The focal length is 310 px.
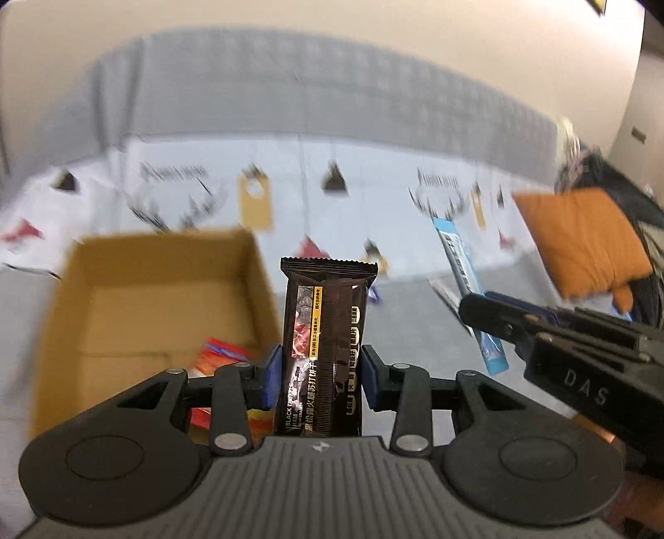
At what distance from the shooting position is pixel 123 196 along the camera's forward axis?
0.46 m

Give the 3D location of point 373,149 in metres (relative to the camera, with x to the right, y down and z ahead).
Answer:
(0.106, -0.283, 0.640)

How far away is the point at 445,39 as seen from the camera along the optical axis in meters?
0.65

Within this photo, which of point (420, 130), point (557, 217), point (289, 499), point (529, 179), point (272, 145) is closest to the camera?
point (289, 499)

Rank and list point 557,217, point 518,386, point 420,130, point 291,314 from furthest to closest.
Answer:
1. point 557,217
2. point 420,130
3. point 518,386
4. point 291,314

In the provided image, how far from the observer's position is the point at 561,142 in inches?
34.38

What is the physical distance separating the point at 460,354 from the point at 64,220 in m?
0.70

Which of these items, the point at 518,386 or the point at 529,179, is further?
the point at 529,179

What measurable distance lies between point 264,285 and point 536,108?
1.15 metres

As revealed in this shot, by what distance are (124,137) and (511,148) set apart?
1.06m

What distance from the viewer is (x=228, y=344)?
1.320ft

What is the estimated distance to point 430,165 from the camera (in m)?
0.70

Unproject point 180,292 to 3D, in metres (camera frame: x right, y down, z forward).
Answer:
(-0.227, 0.024, 0.446)

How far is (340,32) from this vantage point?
1.970 ft

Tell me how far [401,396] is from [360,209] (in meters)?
0.58

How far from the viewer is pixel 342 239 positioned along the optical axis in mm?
612

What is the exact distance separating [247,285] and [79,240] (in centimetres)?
27.6

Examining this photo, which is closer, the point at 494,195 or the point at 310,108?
the point at 310,108

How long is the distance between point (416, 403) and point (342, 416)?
54 mm

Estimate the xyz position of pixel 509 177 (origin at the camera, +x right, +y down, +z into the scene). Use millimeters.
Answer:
(614, -332, 858)

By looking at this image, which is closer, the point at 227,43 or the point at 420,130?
the point at 227,43

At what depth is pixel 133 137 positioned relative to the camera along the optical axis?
1.470 ft

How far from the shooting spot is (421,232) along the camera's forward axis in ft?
2.26
